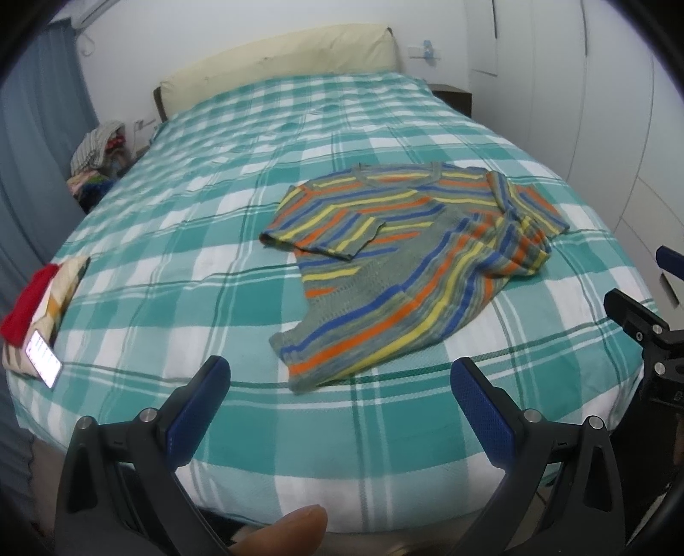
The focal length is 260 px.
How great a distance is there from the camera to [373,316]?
260 mm

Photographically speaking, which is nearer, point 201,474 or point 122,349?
point 201,474

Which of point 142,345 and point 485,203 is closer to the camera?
point 142,345

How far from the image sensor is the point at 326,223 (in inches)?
15.69

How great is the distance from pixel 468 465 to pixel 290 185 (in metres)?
0.539

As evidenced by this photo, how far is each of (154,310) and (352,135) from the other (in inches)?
25.36

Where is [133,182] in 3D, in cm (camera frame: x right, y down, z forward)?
(-98.6, -47.9, 90.6)

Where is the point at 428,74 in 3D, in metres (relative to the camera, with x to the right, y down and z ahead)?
(0.671, -1.531, 1.384)

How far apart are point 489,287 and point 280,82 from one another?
158.3 centimetres

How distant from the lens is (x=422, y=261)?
31.9 cm

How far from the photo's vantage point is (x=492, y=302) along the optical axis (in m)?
0.265

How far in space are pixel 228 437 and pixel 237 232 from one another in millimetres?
330

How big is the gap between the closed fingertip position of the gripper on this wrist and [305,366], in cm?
12.0

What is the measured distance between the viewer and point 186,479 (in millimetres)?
175

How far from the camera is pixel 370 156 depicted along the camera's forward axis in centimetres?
53.4

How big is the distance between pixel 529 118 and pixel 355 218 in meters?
1.475

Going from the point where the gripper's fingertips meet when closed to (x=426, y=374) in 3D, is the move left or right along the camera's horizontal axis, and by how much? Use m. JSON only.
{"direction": "right", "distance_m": 0.086}

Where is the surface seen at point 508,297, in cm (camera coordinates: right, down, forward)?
(20.6, 1.8, 26.6)

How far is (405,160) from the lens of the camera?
505mm

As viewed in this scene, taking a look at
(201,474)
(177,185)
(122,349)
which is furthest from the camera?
(177,185)

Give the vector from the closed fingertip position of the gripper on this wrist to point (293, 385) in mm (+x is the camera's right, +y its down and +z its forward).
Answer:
(-42, 64, 104)

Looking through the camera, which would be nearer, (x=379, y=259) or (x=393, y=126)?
(x=379, y=259)

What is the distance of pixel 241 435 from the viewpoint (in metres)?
0.210

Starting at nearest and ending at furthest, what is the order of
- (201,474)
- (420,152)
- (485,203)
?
(201,474), (485,203), (420,152)

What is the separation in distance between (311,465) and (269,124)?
119.7 centimetres

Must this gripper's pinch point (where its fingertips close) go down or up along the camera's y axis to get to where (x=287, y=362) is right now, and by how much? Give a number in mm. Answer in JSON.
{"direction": "down", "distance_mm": 45}

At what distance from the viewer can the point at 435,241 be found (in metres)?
0.339
